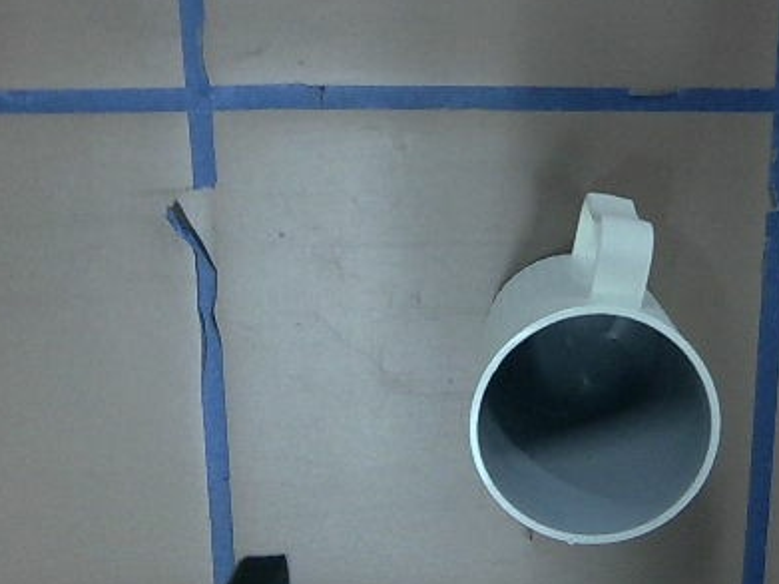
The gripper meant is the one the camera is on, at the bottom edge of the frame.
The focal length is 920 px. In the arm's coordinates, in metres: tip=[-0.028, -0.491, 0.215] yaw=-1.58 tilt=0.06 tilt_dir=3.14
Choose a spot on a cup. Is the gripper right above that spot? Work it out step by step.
Cup: pixel (596, 421)
Spot straight below the gripper: (526, 288)
Offset right in the image ~ 0.029 m
Offset up in the image ~ -0.056 m
Image right, in the arm's axes = (cos(yaw), sin(yaw)) = (cos(-1.58), sin(-1.58)) = (-0.009, -1.000)
Image up, in the arm's axes = (-sin(yaw), cos(yaw)) = (1.000, -0.009)
Move = offset right * image right + offset up * image up = 0.029 * (-0.009, -1.000) + (-0.056) * (1.000, -0.009) = (-0.056, -0.028) m
New position = tip + move = (-0.028, -0.491) + (-0.056, -0.028) = (-0.084, -0.519) m
Length of the move = sqrt((-0.056)**2 + (-0.028)**2) = 0.063 m
Lined up (within 0.02 m)? 0.063 >= 0.02, so no
